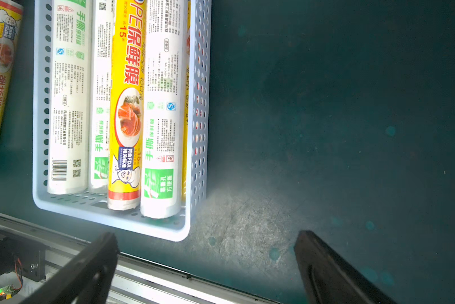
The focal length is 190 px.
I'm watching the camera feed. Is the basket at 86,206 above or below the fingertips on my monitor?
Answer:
Above.
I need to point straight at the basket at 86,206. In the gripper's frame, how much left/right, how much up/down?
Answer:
Left by 159 mm; down by 109 mm.
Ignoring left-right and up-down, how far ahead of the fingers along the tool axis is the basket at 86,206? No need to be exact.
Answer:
133 mm.
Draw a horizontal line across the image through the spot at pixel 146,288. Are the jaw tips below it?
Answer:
No.
